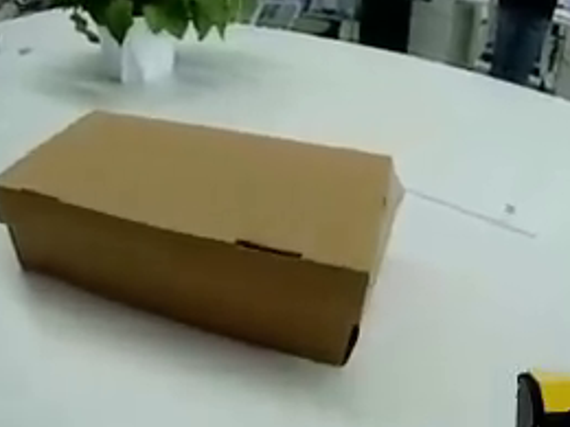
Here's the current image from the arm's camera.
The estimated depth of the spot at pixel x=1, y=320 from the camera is 0.310 meters.
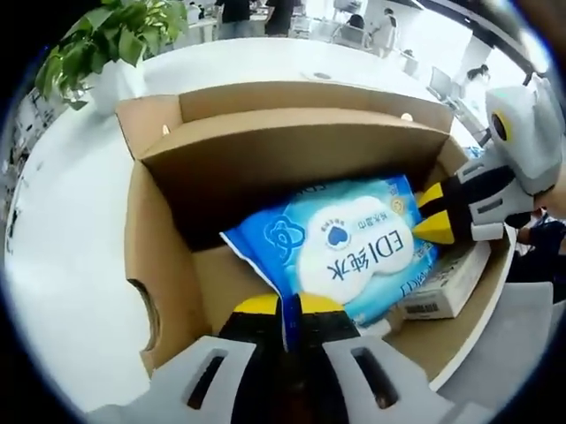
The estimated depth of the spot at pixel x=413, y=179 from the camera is 0.199 meters.
